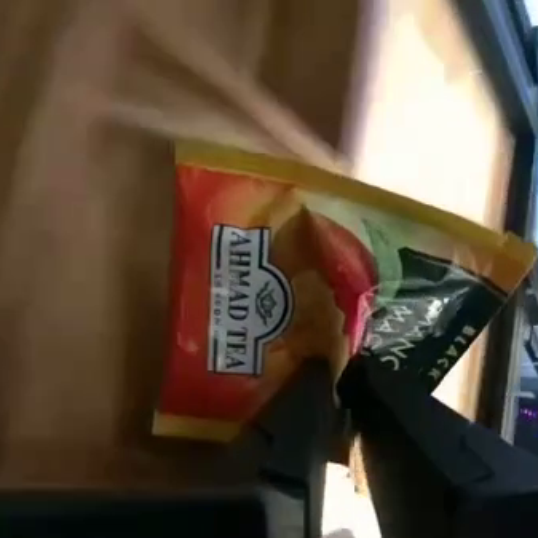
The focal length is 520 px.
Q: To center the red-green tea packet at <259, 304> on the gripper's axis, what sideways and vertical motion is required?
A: left by 1.9 cm; up by 1.5 cm
